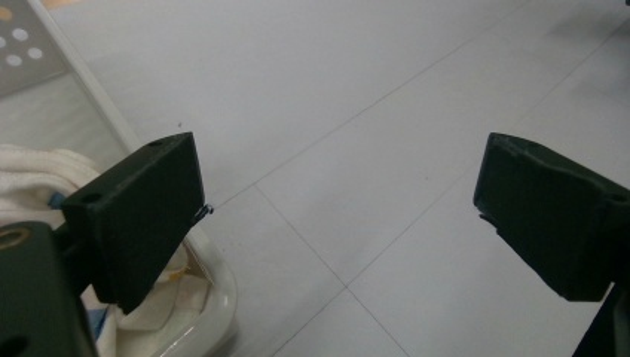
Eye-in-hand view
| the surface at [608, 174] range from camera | 25 centimeters. |
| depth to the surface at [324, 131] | 25 centimeters. |
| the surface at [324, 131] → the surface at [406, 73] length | 11 centimeters. |
